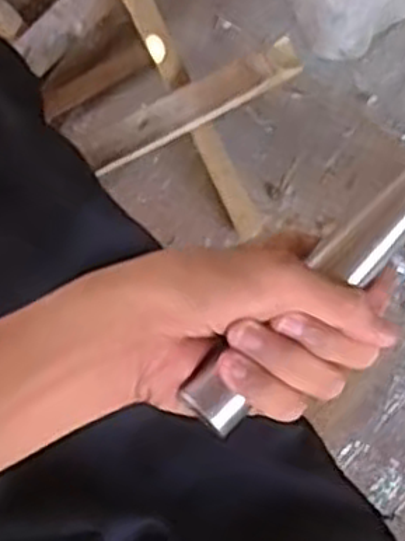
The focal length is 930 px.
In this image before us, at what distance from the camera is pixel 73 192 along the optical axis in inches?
22.46

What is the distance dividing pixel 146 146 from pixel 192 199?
0.061 meters

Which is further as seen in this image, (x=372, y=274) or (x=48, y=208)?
(x=48, y=208)

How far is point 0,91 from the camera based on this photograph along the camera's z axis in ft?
1.809

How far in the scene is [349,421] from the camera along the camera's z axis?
0.730 meters

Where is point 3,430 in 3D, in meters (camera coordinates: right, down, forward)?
(-0.088, 0.071, 0.413)

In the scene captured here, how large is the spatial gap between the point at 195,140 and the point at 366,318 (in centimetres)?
40.0

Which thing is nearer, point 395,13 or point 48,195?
point 48,195

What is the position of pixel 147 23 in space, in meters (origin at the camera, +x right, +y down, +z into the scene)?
(-0.044, -0.203, 0.785)

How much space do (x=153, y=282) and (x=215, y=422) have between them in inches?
2.75

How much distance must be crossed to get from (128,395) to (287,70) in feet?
1.377

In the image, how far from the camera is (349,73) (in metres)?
0.838

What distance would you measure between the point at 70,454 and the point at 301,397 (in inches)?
7.39

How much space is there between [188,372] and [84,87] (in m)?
0.443

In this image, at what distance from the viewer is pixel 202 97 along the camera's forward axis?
2.528ft

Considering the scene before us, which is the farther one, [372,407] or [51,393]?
[372,407]

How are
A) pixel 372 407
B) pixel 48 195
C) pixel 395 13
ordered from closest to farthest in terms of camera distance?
pixel 48 195
pixel 372 407
pixel 395 13

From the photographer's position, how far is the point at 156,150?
79.6 cm

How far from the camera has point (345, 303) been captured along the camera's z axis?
416mm

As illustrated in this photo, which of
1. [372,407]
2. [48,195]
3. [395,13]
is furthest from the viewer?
[395,13]

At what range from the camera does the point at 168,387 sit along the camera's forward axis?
0.424 m

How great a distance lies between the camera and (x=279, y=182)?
79.9 cm

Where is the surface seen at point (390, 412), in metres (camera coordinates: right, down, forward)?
(0.151, 0.115, 0.737)
